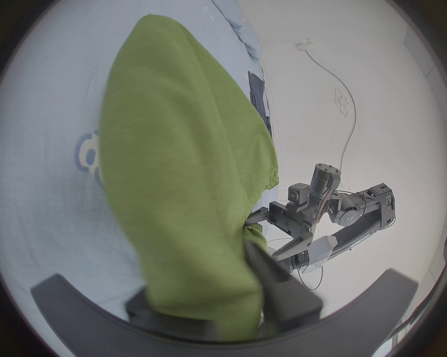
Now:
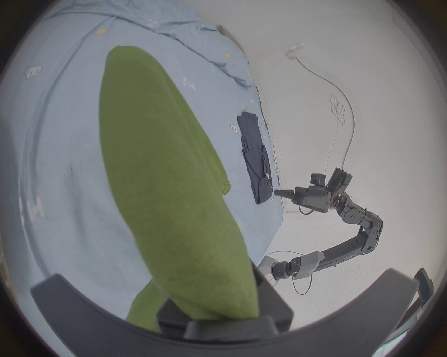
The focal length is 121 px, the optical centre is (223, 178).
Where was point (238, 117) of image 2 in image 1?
[249, 73]
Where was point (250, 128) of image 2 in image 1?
[257, 91]
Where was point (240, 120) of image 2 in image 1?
[250, 77]
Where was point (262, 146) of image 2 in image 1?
[267, 116]
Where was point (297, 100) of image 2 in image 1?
[302, 86]
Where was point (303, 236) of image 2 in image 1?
hidden
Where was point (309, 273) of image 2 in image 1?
[321, 264]
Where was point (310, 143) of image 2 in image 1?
[311, 129]
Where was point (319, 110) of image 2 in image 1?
[323, 99]
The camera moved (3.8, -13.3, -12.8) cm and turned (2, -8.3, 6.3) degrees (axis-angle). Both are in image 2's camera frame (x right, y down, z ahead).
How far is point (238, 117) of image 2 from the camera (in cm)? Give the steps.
Same point in image 1: (249, 73)
Lens distortion: too large to triangulate
Depth ≈ 48.3 cm
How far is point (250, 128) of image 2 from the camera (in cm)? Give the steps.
Same point in image 1: (257, 91)
Lens distortion: too large to triangulate
Depth ≈ 55.2 cm
